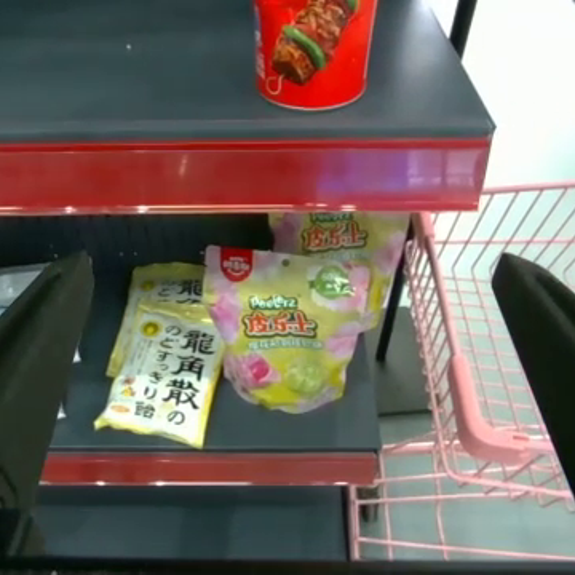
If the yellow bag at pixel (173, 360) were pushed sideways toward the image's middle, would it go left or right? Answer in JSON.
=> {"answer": "right"}
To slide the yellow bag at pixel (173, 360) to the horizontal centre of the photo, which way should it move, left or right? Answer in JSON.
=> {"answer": "right"}
